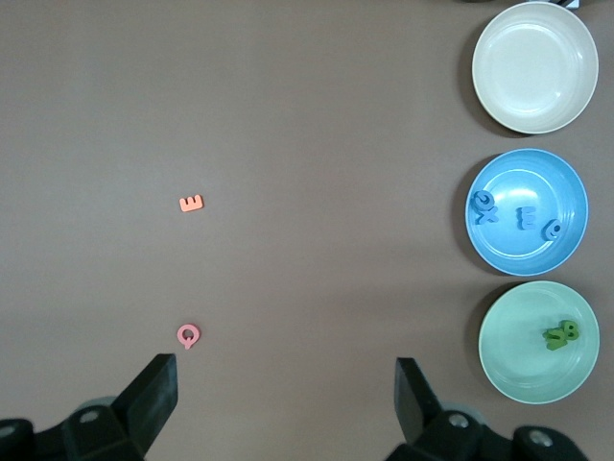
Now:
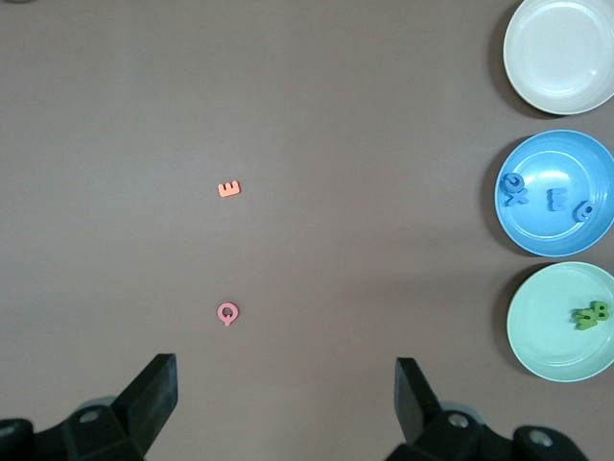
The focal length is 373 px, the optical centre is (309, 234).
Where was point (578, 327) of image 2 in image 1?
[548, 347]
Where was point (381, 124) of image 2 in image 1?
[351, 139]
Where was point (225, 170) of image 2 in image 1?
[188, 183]
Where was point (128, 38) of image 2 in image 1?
[84, 43]
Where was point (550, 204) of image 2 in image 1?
[519, 222]
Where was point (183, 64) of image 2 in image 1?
[144, 72]
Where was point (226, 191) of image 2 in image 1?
[188, 206]
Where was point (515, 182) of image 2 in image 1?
[485, 200]
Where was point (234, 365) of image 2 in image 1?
[195, 391]
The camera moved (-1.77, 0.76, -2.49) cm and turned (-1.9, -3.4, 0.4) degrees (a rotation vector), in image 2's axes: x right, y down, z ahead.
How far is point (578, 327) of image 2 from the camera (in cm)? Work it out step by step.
Same point in image 1: (548, 347)
Lens distortion: small
Without the rotation = (548, 347) rotated by (1.9, 3.4, -0.4) degrees = (579, 336)
Parallax in y = 336 - 327 = 9 px, too small to triangulate
Depth by eye ≈ 61.2 cm
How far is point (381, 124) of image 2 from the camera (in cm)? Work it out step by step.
Same point in image 1: (351, 139)
Lens distortion: small
Without the rotation = (351, 139) rotated by (1.9, 3.4, -0.4) degrees = (373, 124)
Parallax in x = 373 - 381 = -8 px, too small to triangulate
Depth by eye ≈ 59.5 cm
